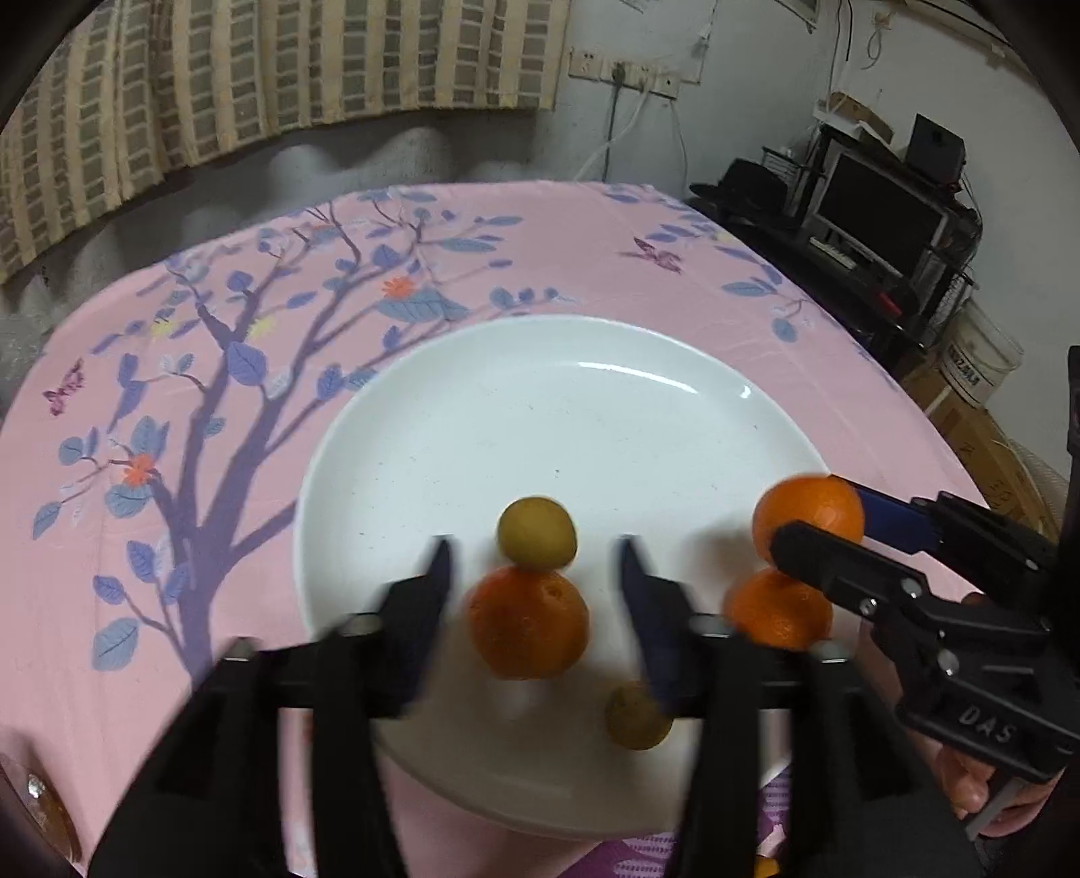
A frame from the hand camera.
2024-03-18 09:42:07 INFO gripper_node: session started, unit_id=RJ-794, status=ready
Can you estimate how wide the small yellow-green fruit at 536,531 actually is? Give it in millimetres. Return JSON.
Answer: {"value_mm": 24}
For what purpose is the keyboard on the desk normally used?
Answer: Typing input into a computer.
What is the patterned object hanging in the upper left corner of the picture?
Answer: It is a curtain with a checked and striped pattern.
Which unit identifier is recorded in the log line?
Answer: The recorded unit identifier is RJ-794.
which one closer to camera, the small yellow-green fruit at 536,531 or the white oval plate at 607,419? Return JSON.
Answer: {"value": "small yellow-green fruit"}
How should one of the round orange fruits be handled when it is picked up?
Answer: It should be gripped gently around its sides so that the fruit is not bruised or squashed.
